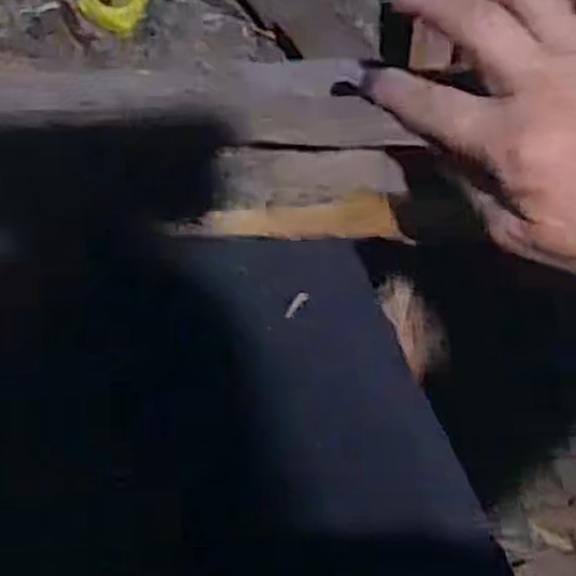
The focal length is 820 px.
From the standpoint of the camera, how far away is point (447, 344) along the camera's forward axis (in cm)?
85.2

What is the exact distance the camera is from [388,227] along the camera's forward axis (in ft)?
1.42

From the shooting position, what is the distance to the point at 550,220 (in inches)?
12.49

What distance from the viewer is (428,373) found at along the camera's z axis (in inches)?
33.32

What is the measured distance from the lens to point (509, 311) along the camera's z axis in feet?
2.90

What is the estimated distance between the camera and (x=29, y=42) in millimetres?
866

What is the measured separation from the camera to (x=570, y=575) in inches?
34.28

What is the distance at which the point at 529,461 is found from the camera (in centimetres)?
87.5
